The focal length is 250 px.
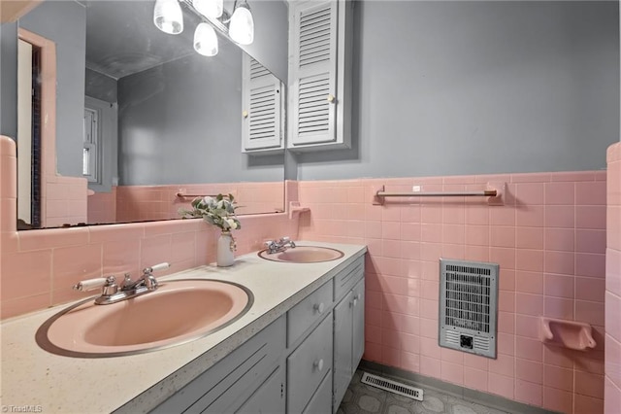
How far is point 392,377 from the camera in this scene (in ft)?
4.99

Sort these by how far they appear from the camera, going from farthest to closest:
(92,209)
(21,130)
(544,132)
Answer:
(544,132) → (92,209) → (21,130)

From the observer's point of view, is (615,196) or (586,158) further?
(586,158)

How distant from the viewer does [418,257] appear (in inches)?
57.9

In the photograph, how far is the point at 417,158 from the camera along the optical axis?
1499 millimetres

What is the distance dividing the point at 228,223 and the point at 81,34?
74 cm

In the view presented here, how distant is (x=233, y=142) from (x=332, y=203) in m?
0.73

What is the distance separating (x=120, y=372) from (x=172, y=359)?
0.07 metres

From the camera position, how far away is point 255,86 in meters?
1.55

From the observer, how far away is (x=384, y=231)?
5.09 ft

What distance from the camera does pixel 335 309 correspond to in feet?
3.66

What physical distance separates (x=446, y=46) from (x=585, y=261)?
1.30 metres

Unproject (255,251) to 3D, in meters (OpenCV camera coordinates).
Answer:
(-0.31, 0.25, 1.40)

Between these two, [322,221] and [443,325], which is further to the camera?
[322,221]

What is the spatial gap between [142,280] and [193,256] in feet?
0.89

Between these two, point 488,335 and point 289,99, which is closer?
point 488,335

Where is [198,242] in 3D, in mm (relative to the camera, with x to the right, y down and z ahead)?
(-464, 147, 1042)

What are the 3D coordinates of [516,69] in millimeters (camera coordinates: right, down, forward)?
(1066, -710, 1301)

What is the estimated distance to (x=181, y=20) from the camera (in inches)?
41.1

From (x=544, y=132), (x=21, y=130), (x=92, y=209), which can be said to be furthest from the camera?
(x=544, y=132)

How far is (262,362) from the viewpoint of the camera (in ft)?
2.09

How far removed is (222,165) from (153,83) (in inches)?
18.3

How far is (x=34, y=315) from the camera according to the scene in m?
0.59
